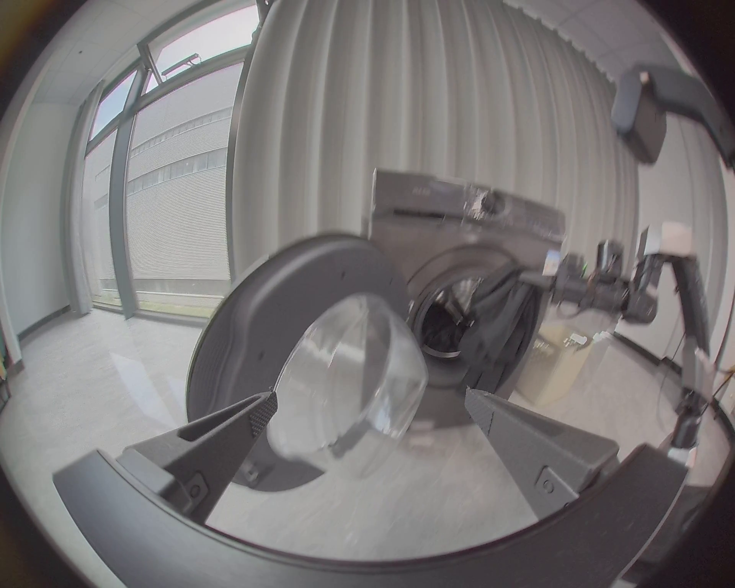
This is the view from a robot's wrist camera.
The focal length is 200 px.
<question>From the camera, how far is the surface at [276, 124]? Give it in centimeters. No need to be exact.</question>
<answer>74</answer>
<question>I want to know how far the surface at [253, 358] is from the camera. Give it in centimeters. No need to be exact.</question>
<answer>16</answer>
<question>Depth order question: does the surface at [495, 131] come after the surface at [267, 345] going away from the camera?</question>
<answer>yes</answer>
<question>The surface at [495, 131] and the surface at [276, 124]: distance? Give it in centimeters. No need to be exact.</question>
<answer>114</answer>
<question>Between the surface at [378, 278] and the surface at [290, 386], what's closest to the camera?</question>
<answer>surface at [290, 386]</answer>
